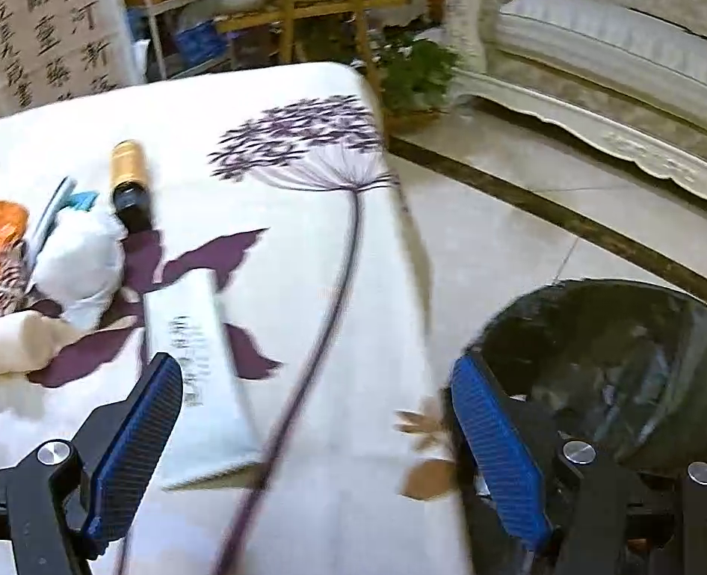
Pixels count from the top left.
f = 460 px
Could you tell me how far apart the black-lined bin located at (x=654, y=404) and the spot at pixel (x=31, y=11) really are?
118.3 cm
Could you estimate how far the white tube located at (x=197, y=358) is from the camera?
16.0 cm
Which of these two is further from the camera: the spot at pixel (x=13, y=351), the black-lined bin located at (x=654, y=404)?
the black-lined bin located at (x=654, y=404)
